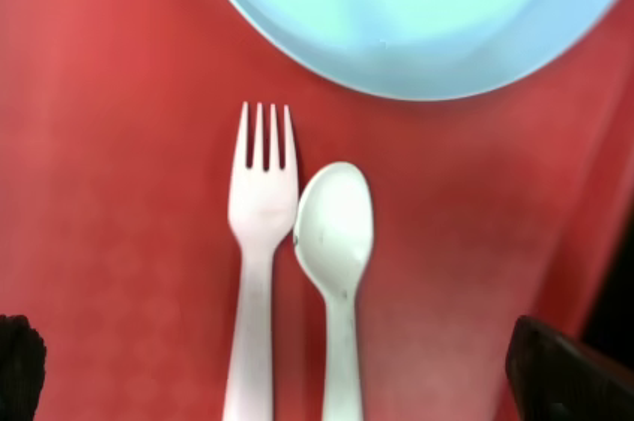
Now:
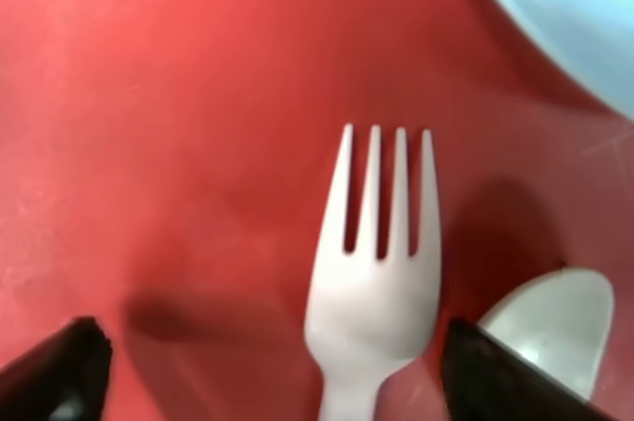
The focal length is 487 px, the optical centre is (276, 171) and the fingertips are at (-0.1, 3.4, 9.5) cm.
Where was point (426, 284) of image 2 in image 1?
[294, 181]
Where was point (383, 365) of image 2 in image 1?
[275, 229]
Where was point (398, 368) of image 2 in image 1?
[285, 232]
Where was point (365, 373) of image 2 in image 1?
[266, 236]
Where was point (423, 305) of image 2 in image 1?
[293, 193]
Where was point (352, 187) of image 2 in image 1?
[249, 134]
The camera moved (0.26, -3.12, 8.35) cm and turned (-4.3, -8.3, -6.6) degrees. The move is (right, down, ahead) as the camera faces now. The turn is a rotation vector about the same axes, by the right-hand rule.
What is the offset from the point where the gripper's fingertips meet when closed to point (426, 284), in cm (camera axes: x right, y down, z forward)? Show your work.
Match in image 1: (294, 181)
Lens distortion: small
Corrected for the turn = (294, 181) rotated by (4.3, 8.3, 6.6) degrees = (366, 150)
Disparity in y = 150 - 284 = -134 px
Pixels from centre = 150 - 171 = -21 px
Depth = (focal length * move down - pixels from centre * move ahead) / disparity = (487 * (-3.12) - (-21) * 8.35) / (-134) = (-1519.44 - (-175.35)) / (-134) = -1344.09 / (-134) = 10.0 cm
Right of the camera = (x - centre x) * depth / focal length = (426 - 276) * 10.0 / 487 = 3.1 cm
Down from the camera = (y - centre y) * depth / focal length = (284 - 171) * 10.0 / 487 = 2.3 cm
From the fingertips = (right, down, depth) - fingertips = (3.1, 2.3, 10.0) - (-0.1, 3.4, 9.5) = (3.2, -1.1, 0.5) cm
Between the fingers? maybe
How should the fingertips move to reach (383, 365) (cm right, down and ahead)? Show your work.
Match in image 1: (275, 229)
Lens distortion: small
Corrected for the turn = (275, 229) rotated by (4.3, 8.3, 6.6) degrees = (341, 196)
Disparity in y = 196 - 365 = -169 px
Pixels from centre = 196 - 171 = 25 px
Depth = (focal length * move down - pixels from centre * move ahead) / disparity = (487 * (-3.12) - 25 * 8.35) / (-169) = (-1519.44 - 208.75) / (-169) = -1728.19 / (-169) = 10.2 cm
Right of the camera = (x - centre x) * depth / focal length = (383 - 276) * 10.2 / 487 = 2.2 cm
Down from the camera = (y - centre y) * depth / focal length = (365 - 171) * 10.2 / 487 = 4.1 cm
From the fingertips = (right, down, depth) - fingertips = (2.2, 4.1, 10.2) - (-0.1, 3.4, 9.5) = (2.3, 0.7, 0.7) cm
Between the fingers? maybe
